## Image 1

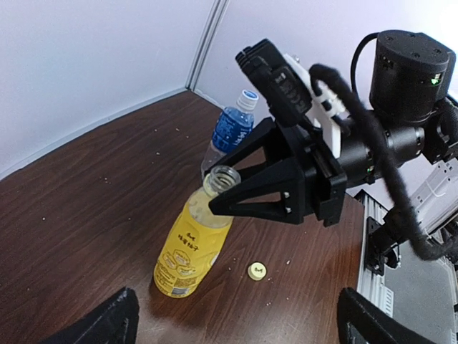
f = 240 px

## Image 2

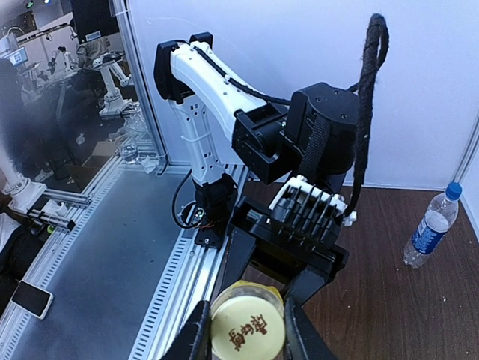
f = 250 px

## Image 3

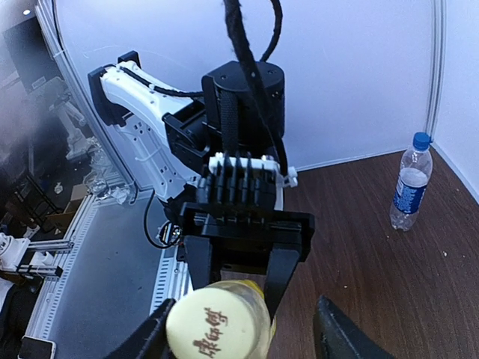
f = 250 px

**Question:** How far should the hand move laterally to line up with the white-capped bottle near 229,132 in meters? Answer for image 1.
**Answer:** Left: 0.015 m

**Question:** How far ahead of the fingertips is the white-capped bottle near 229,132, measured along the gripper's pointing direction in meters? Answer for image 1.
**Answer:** 0.347 m

